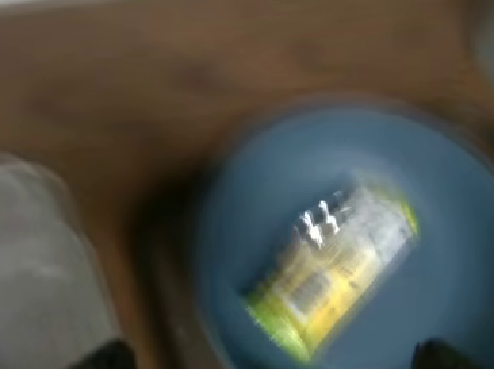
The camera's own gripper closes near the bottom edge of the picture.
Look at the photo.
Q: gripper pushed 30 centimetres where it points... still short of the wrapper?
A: Nope.
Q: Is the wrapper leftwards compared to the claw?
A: Nope.
